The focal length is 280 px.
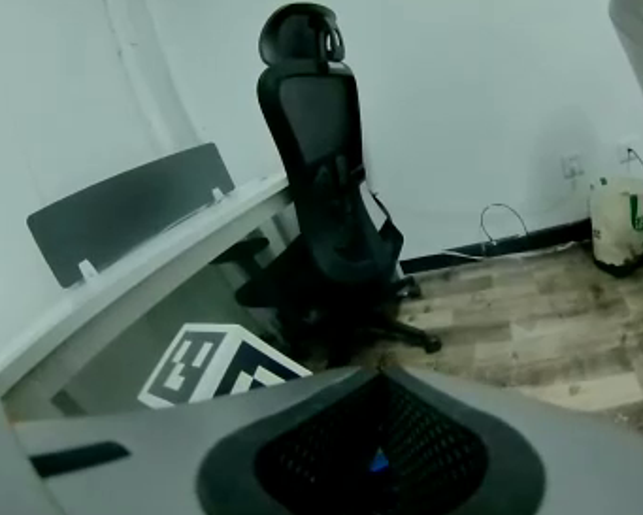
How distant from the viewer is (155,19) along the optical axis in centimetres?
110.4

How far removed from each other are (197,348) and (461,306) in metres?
1.122

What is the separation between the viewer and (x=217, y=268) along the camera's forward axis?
1311mm

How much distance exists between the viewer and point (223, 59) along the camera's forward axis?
46.38 inches

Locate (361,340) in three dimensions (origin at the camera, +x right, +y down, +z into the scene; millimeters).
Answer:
(165, 367, 1234)

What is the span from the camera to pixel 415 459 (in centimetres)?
8.3

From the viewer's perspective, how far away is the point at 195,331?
0.660ft

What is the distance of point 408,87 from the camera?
0.987 meters

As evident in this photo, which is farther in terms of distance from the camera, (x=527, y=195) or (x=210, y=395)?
(x=527, y=195)

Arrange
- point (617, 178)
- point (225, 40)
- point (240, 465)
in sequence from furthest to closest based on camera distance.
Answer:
point (225, 40), point (617, 178), point (240, 465)

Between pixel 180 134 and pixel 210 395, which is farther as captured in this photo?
pixel 180 134

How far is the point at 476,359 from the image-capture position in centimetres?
84.2

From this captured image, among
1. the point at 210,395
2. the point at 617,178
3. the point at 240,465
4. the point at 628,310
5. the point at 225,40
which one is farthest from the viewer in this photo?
the point at 225,40

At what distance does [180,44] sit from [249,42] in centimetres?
42.3

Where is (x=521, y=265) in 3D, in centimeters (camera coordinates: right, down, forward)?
(88.6, 5.0, 108.3)

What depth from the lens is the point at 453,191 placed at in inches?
44.74

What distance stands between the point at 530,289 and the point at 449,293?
356 millimetres

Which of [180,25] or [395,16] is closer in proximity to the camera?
[395,16]

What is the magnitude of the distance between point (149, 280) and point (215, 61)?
123.6 centimetres

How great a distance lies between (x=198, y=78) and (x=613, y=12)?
162.4cm

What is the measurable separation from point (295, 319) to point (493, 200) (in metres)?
1.071

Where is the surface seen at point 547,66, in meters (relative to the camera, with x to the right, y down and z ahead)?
(0.814, -0.713, 0.712)

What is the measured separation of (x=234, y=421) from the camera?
75 mm
